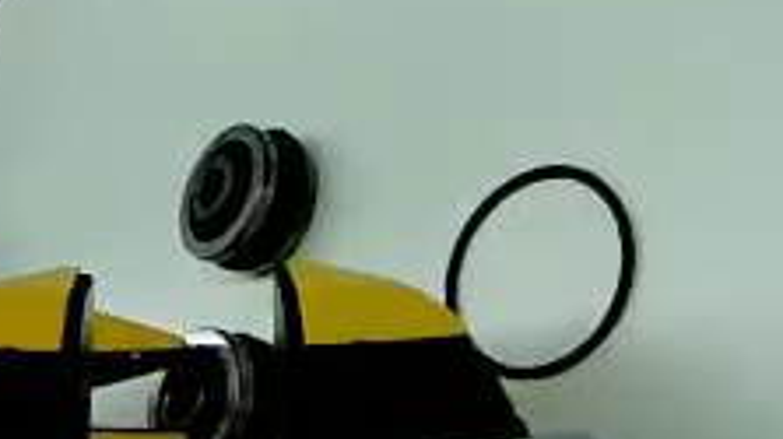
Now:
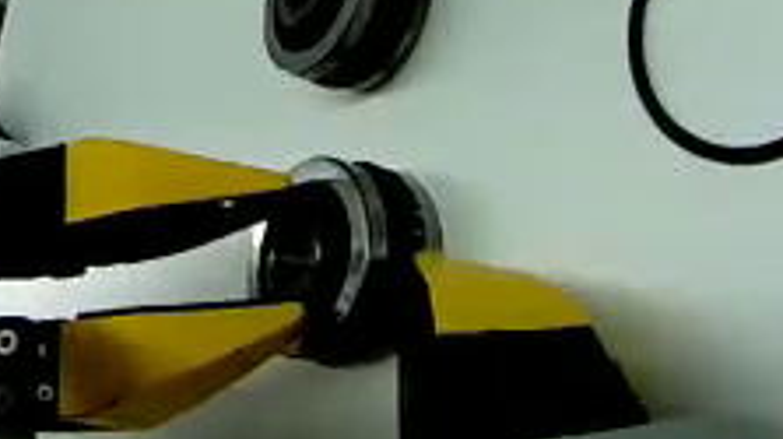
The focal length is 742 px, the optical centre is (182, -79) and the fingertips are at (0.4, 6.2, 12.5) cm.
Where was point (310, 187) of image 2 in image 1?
[200, 349]
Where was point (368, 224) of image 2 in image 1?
[241, 383]
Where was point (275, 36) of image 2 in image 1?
[188, 226]
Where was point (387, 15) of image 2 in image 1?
[277, 221]
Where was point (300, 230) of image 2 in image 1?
[189, 380]
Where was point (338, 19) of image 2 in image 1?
[238, 219]
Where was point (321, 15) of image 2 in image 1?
[225, 214]
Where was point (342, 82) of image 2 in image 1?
[236, 267]
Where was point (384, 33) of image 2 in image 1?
[273, 234]
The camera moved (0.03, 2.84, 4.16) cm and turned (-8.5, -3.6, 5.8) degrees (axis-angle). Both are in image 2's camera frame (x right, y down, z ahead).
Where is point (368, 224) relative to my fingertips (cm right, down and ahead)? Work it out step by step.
Same point in image 1: (241, 383)
Lens distortion: significant, but it mostly cancels in the depth
Corrected for the turn = (241, 383) rotated by (8.5, 3.6, -5.8) degrees = (320, 236)
Shift in x = 320 − 368 = -48 px
Pixels from centre = 320 − 182 = 138 px
Depth = (focal length × move right − pixels from centre × move ahead) ÷ shift = (742 × 0.03 − 138 × 4.16) ÷ (-48) = (22.26 − 574.08) ÷ (-48) = -551.82 ÷ (-48) = 11.5 cm
Right of the camera ≈ 3.1 cm
Down from the camera ≈ 5.1 cm
From the fingertips = (right, down, depth) − fingertips = (3.1, 5.1, 11.5) − (0.4, 6.2, 12.5) = (2.7, -1.1, -1.0) cm
Between the fingers? maybe
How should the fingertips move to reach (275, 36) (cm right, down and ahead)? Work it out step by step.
Same point in image 1: (188, 226)
Lens distortion: too large to triangulate
Depth ≈ 17.5 cm
Right of the camera = (x − centre x) × depth ÷ focal length = (275 − 182) × 17.5 ÷ 742 = 2.2 cm
Down from the camera = (y − centre y) × depth ÷ focal length = (36 − (-79)) × 17.5 ÷ 742 = 2.7 cm
From the fingertips = (right, down, depth) − fingertips = (2.2, 2.7, 17.5) − (0.4, 6.2, 12.5) = (1.8, -3.5, 5.0) cm
Between the fingers? no
